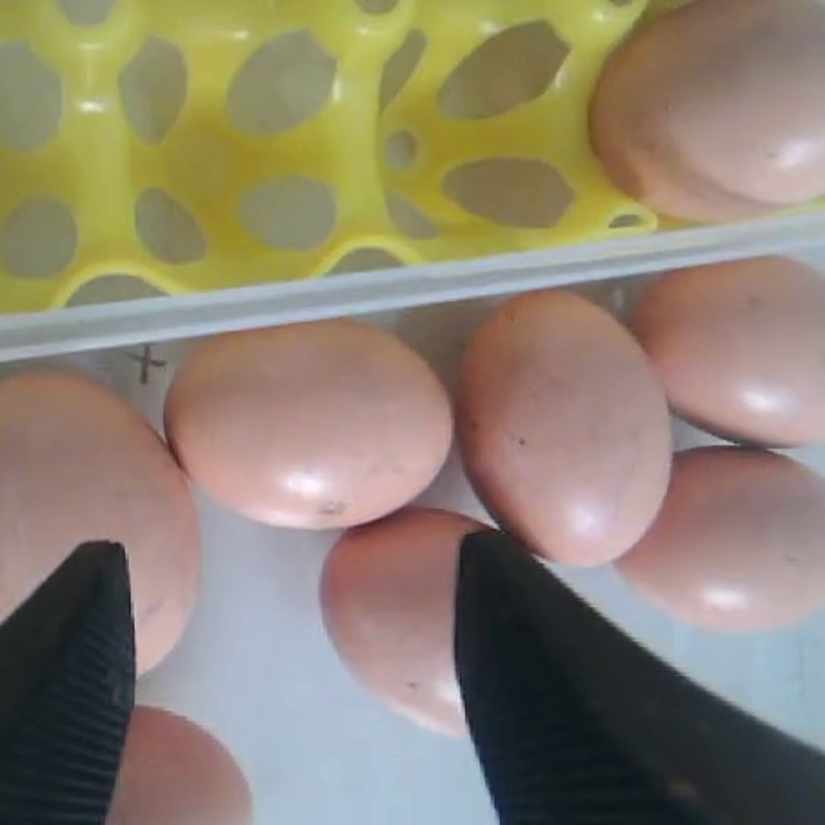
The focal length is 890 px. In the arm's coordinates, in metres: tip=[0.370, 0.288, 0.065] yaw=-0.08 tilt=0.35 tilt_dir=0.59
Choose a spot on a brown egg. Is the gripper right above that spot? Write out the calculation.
Brown egg: at (317, 424)
Where the gripper would land: (214, 501)
Error right in the image ≈ 0.019 m
Error up in the image ≈ 0.015 m
Image right, in the arm's axes = (cos(yaw), sin(yaw)) = (cos(-0.08), sin(-0.08)) = (0.997, -0.080)
Image up, in the arm's axes = (-sin(yaw), cos(yaw)) = (0.080, 0.997)
Move = error right × image right + error up × image up = 0.019 × (0.997, -0.080) + 0.015 × (0.080, 0.997) = (0.020, 0.013) m
Target = tip + move = (0.370, 0.288) + (0.020, 0.013) = (0.390, 0.301) m
Distance to move = √(0.020² + 0.013²) = 0.024 m
Lined up (within 0.02 m)? 0.024 ≥ 0.02, so no
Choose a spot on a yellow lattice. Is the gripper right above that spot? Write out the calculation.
Yellow lattice: at (438, 148)
Where the gripper would land: (214, 501)
Error right in the image ≈ 0.056 m
Error up in the image ≈ 0.068 m
Image right, in the arm's axes = (cos(yaw), sin(yaw)) = (cos(-0.08), sin(-0.08)) = (0.997, -0.080)
Image up, in the arm's axes = (-sin(yaw), cos(yaw)) = (0.080, 0.997)
Move = error right × image right + error up × image up = 0.056 × (0.997, -0.080) + 0.068 × (0.080, 0.997) = (0.061, 0.063) m
Target = tip + move = (0.370, 0.288) + (0.061, 0.063) = (0.431, 0.351) m
Distance to move = √(0.061² + 0.063²) = 0.088 m
Lined up (within 0.02 m)? 0.088 ≥ 0.02, so no
